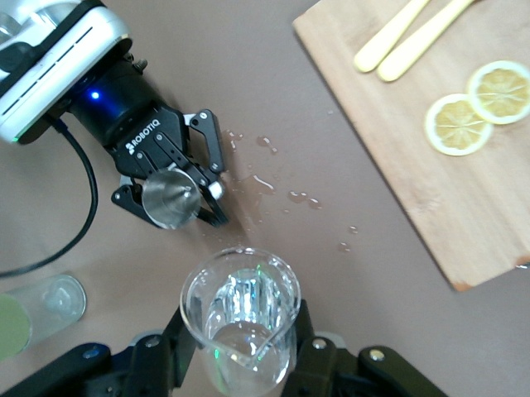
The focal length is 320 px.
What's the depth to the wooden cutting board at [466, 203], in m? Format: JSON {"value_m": 0.312}
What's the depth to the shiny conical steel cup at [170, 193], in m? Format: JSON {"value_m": 0.249}
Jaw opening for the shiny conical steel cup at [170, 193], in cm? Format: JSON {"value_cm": 4.3}
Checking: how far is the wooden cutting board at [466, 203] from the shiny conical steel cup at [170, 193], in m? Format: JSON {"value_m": 0.278}
